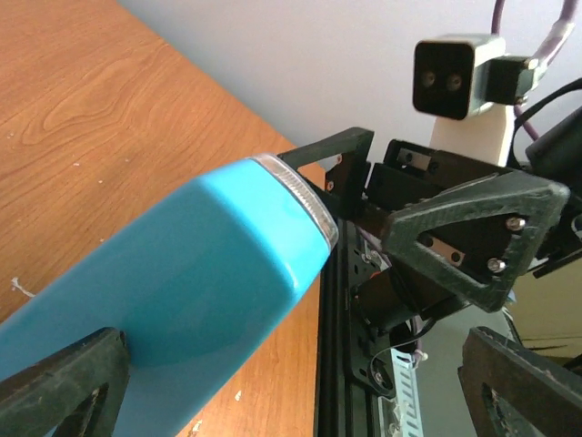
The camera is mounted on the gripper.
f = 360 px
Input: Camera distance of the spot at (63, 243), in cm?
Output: 25.3 cm.
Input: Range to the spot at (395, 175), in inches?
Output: 9.2 in.
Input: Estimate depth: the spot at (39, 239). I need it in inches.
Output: 9.6 in.
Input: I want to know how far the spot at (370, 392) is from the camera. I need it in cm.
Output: 36.7 cm.
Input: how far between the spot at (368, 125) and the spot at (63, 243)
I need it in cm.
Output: 50.7 cm.
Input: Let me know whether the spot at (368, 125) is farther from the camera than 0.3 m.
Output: Yes.
